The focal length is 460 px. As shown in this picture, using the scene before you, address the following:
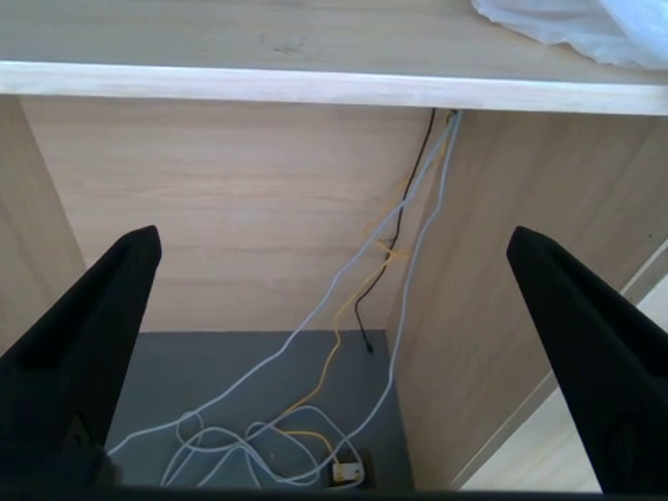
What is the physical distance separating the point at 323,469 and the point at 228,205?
624 mm

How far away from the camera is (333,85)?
26.7 centimetres

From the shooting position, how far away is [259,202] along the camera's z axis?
36.26 inches

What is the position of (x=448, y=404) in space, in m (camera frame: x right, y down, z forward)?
(0.211, 0.285, 0.851)

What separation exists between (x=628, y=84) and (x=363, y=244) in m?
0.758

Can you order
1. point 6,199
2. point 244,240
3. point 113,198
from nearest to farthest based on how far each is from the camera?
point 6,199 → point 113,198 → point 244,240

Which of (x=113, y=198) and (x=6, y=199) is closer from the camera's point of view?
(x=6, y=199)

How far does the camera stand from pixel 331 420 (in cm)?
108.4

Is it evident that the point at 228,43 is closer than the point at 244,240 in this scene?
Yes

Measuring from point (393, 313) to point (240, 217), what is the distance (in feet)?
1.587

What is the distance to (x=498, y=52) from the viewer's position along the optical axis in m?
0.303

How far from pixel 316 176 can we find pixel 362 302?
15.91 inches

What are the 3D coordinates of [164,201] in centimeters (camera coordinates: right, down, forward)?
(-33.9, -9.9, 89.4)

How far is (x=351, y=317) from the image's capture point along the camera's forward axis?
3.962 ft

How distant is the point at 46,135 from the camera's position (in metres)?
0.767

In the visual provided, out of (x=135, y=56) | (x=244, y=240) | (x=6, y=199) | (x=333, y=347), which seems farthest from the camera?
(x=333, y=347)

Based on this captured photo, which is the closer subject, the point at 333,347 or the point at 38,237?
the point at 38,237

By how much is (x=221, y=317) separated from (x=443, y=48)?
100.3cm

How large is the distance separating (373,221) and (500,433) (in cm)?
47.9

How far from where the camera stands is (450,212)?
844 millimetres

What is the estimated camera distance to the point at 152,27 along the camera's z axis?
0.922ft

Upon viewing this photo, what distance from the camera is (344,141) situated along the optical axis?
84.1 centimetres

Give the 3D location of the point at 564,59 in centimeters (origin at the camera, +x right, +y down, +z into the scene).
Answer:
(14.8, -12.3, 30.3)
